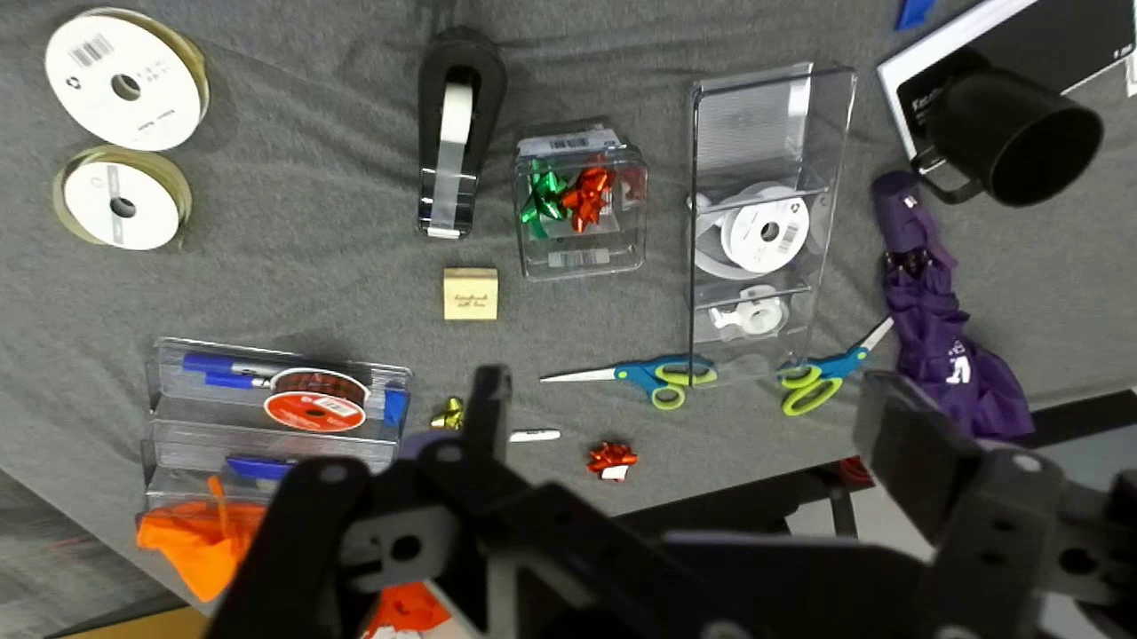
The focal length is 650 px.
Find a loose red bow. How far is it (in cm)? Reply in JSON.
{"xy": [612, 460], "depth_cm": 83.9}
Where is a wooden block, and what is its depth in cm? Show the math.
Location: (470, 294)
Edges: (442, 294), (498, 294)
Size in pixels = 498 − 442 = 56 px
Physical size ≈ 5.4 cm
Depth = focal length × physical size / size in pixels = 650 × 5.4 / 56 = 62.7 cm
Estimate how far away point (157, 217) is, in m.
0.553
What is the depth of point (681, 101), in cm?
55.5
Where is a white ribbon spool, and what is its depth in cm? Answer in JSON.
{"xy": [768, 230], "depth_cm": 63.0}
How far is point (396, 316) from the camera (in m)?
0.669
